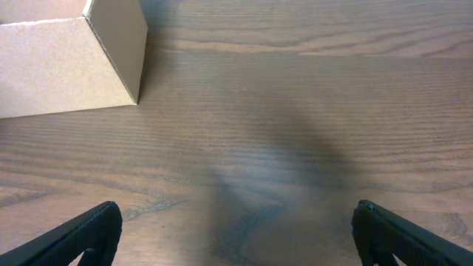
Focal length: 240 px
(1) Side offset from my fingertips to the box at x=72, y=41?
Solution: 12.3 cm to the left
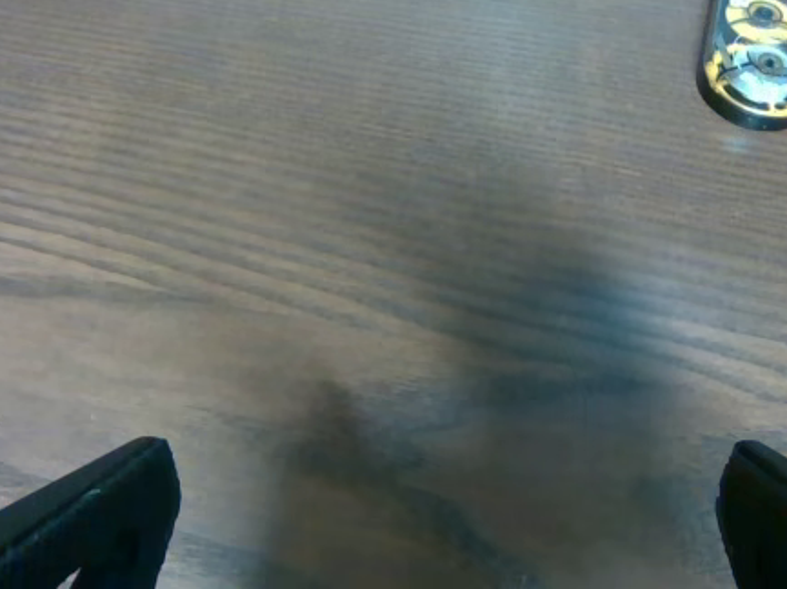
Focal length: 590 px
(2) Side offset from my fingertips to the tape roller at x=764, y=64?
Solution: 12.3 cm to the right
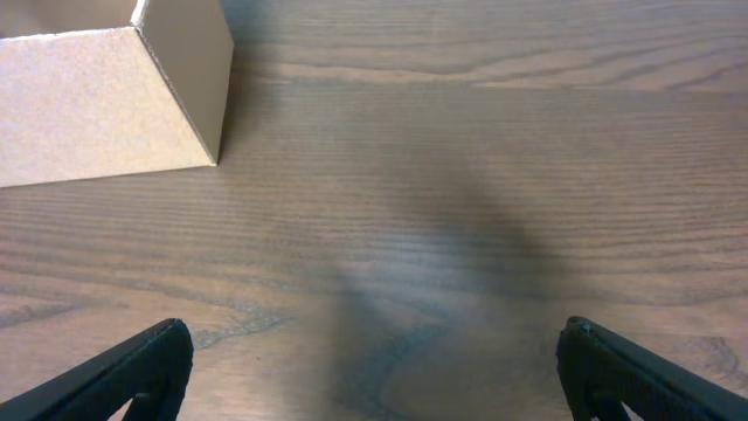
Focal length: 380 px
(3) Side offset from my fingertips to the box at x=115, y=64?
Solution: 12.3 cm to the left
